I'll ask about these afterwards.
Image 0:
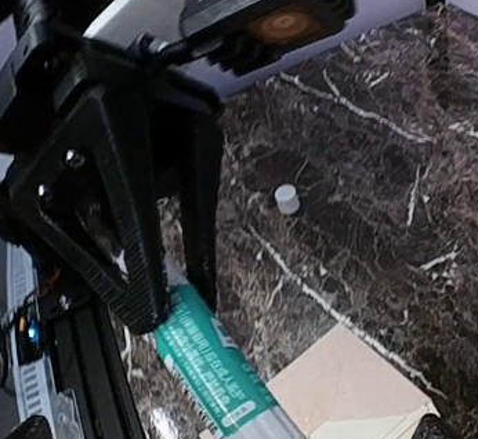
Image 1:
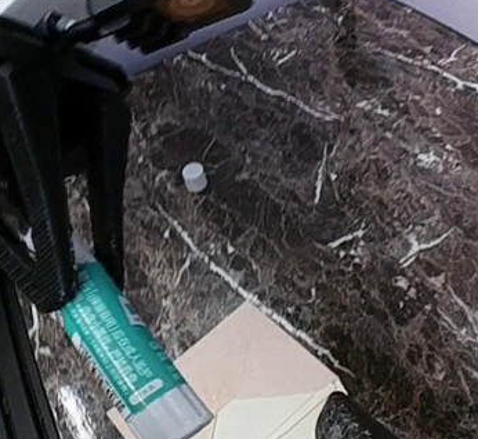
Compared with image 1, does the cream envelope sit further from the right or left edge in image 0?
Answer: left
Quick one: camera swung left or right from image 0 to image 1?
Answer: right
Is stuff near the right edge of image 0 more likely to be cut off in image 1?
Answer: no
